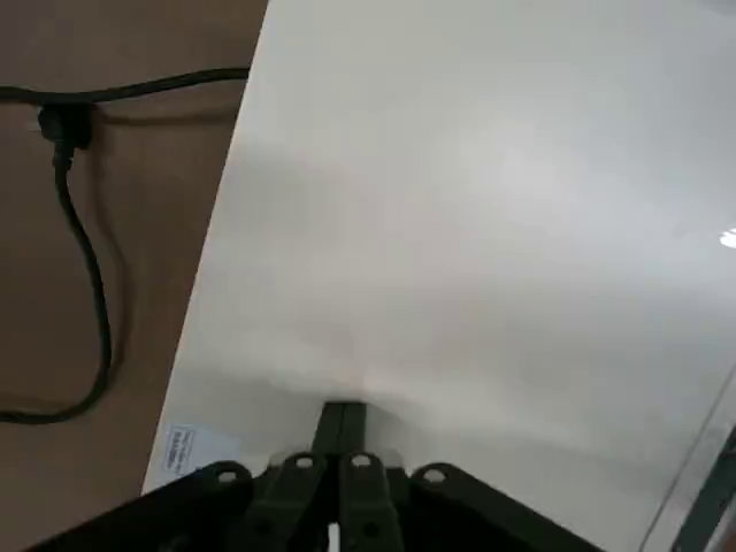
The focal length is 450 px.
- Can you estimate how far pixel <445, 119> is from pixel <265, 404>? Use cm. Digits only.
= 11.2
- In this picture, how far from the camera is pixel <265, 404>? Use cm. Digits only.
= 15.6
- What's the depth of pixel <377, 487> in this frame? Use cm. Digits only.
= 9.6
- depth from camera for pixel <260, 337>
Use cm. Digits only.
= 15.2
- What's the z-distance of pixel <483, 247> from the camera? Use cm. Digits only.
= 14.4
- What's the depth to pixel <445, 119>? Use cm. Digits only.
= 13.7
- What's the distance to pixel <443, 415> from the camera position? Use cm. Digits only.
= 15.4
